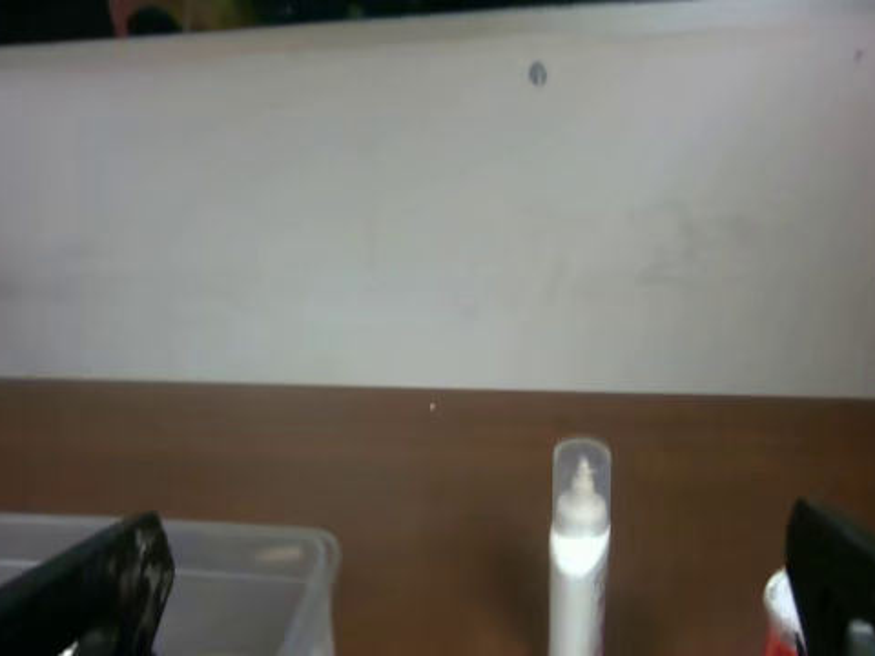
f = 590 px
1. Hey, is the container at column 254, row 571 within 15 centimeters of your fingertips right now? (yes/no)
No.
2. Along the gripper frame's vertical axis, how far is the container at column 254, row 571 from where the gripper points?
19.8 centimeters down.
